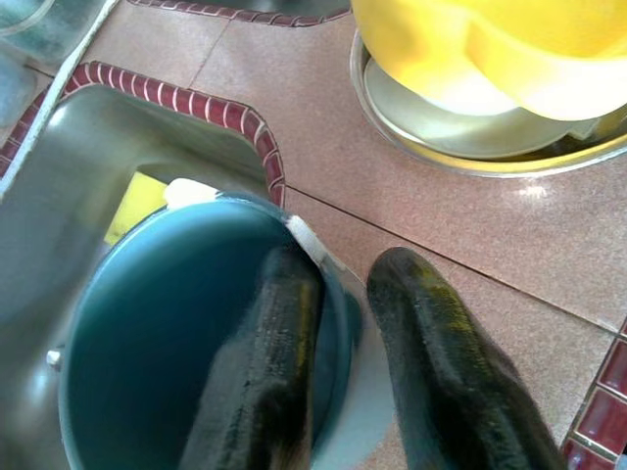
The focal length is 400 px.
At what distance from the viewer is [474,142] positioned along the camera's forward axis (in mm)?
174

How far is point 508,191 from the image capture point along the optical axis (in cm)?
16.1

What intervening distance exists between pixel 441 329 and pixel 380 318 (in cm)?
2.4

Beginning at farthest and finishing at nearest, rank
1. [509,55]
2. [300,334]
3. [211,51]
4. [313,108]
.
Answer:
[211,51] > [313,108] > [509,55] > [300,334]

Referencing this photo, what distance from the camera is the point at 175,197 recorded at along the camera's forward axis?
109mm

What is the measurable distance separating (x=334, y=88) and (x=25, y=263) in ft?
1.261

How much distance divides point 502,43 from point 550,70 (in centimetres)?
1.3

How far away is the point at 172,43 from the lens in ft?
1.005

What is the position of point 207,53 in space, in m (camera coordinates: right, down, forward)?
(-0.077, -0.130, 0.283)

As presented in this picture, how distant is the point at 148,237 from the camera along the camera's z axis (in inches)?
4.69

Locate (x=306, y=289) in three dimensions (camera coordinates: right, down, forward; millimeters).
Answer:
(-2, 11, 76)

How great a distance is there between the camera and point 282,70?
0.241 meters

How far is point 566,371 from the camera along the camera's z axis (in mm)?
135

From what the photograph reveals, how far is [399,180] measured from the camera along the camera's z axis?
18.5cm

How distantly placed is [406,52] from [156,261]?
0.338 feet

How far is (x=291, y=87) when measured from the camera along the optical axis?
0.767ft

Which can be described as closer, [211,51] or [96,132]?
[211,51]

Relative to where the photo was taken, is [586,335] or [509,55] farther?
[586,335]

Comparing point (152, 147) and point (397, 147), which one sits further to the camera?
point (152, 147)

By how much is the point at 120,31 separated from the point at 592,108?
38.0 cm

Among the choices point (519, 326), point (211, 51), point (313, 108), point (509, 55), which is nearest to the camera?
point (509, 55)

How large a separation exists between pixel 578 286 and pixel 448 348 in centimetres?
10.9

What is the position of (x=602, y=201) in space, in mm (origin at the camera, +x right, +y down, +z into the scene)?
(107, -12, 146)
